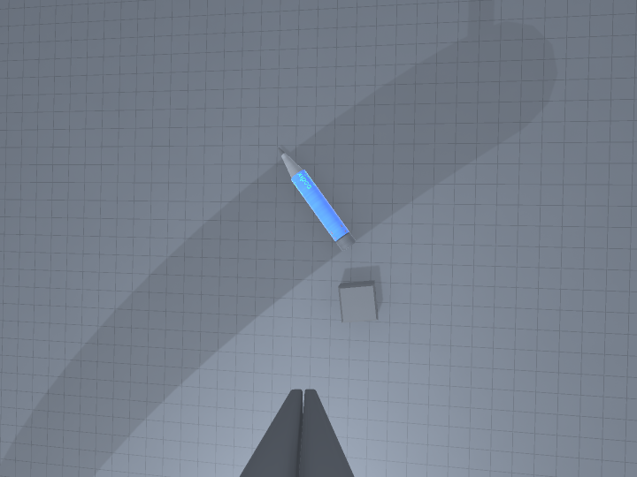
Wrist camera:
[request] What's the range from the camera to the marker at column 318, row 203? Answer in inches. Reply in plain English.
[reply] The marker at column 318, row 203 appears at a camera distance of 13.2 in.
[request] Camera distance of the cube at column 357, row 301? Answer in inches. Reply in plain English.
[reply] The z-distance from the camera to the cube at column 357, row 301 is 12.5 in.
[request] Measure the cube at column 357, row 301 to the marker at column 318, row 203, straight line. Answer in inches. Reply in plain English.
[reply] The straight-line distance between the cube at column 357, row 301 and the marker at column 318, row 203 is 3.4 in.
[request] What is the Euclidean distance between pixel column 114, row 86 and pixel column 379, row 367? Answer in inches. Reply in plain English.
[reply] The Euclidean distance from pixel column 114, row 86 to pixel column 379, row 367 measures 13.6 in.
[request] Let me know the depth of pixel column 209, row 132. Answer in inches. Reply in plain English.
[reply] As far as I can tell, pixel column 209, row 132 is 14.3 in from the camera.
